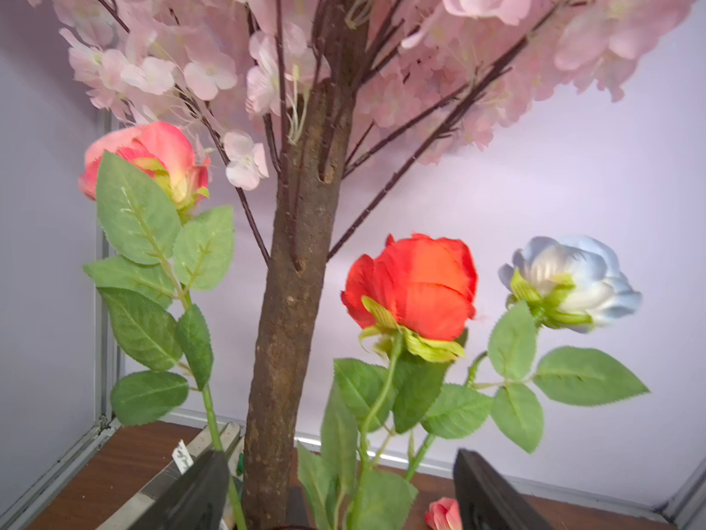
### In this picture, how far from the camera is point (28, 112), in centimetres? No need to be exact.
30

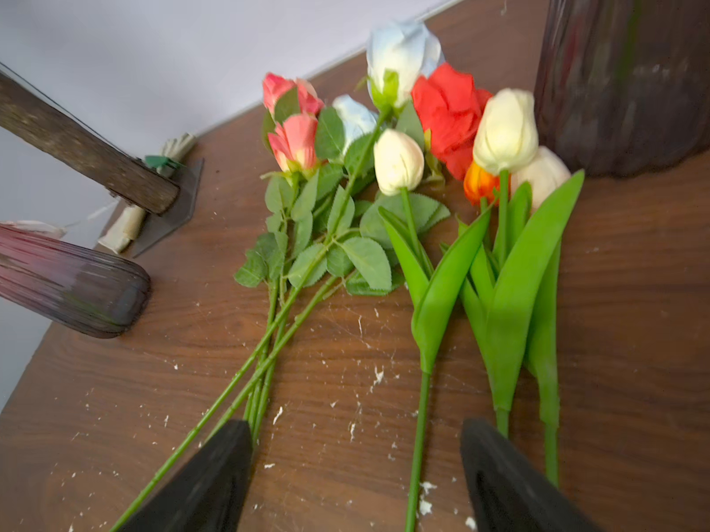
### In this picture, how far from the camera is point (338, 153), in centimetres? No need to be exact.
29

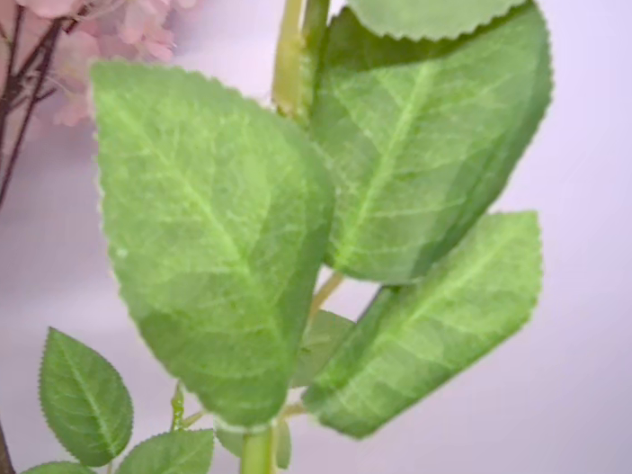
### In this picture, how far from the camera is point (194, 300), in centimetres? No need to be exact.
8

